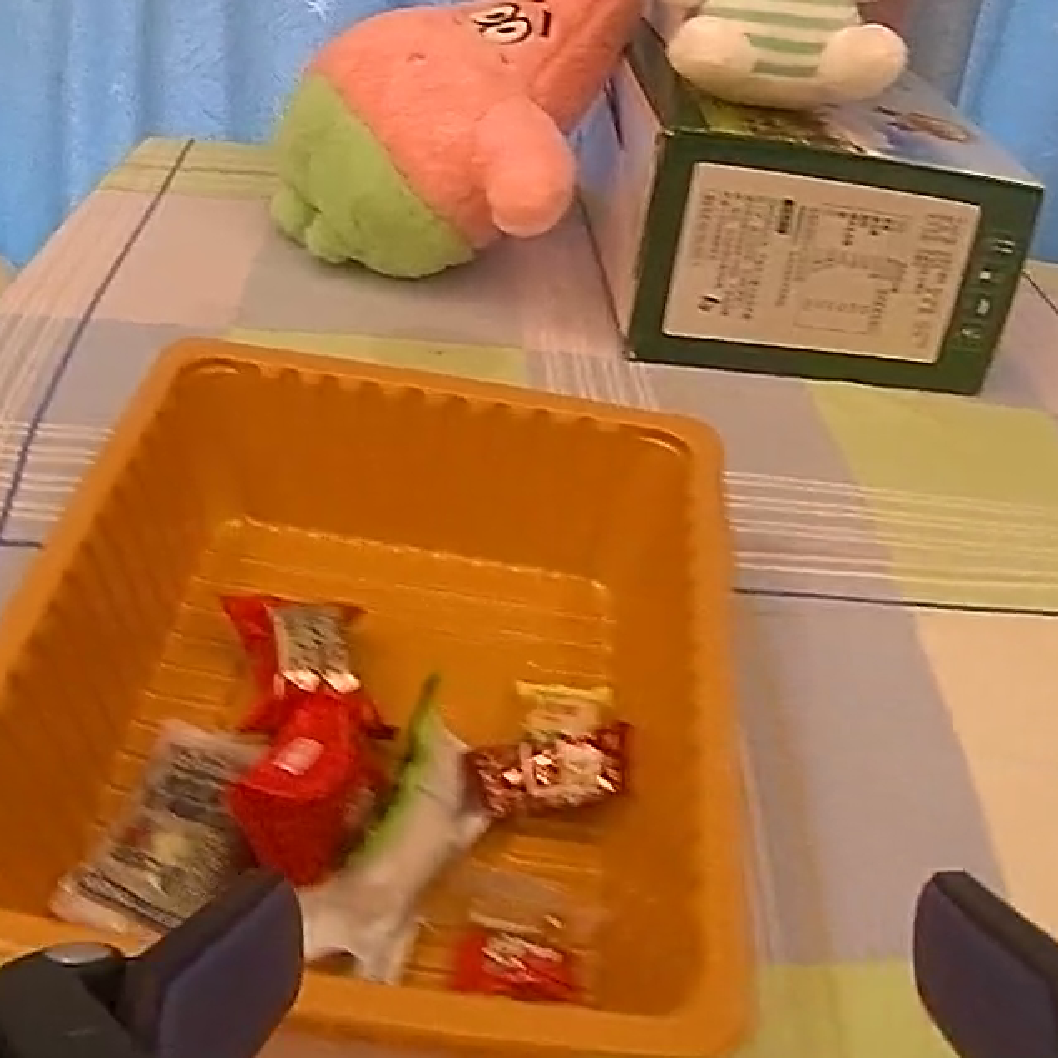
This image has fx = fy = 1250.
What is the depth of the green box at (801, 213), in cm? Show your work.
Actual size: about 14.0 cm
Opposite edges: (774, 371), (820, 110)
Size in the image = sqrt((820 - 774)^2 + (371 - 110)^2) = 265 px
Depth = focal length * actual size / size in the image = 1250 * 14.0 / 265 = 66.0 cm
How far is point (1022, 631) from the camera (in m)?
0.52
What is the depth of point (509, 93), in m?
0.63
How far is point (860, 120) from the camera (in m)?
0.62
